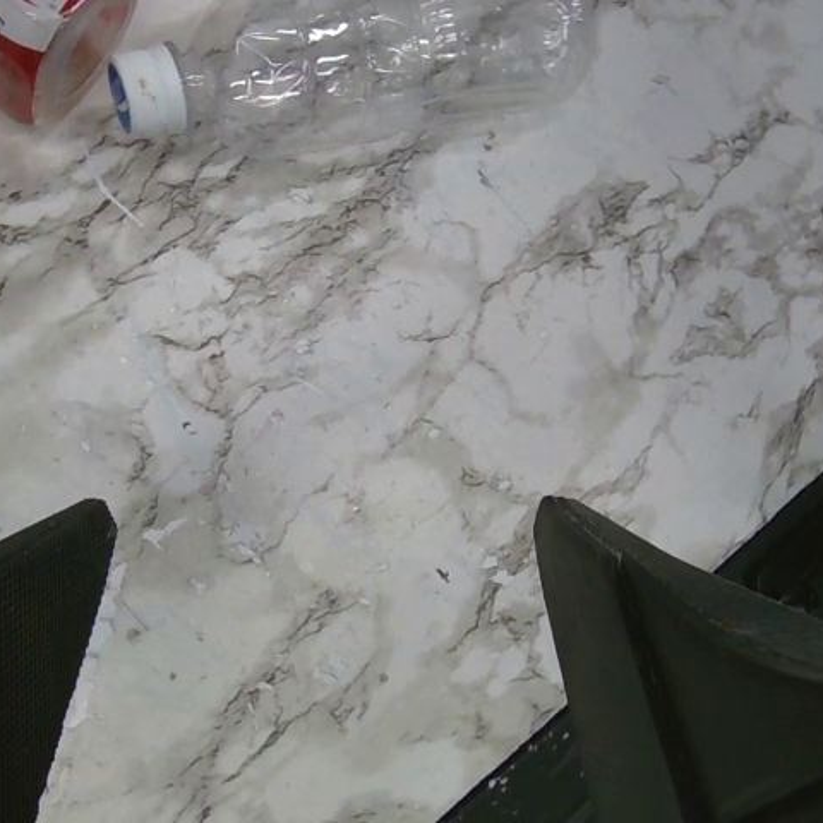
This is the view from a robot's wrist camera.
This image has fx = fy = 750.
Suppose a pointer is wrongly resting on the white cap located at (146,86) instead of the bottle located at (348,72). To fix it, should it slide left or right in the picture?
right
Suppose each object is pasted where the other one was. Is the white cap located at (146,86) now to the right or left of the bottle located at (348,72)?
right
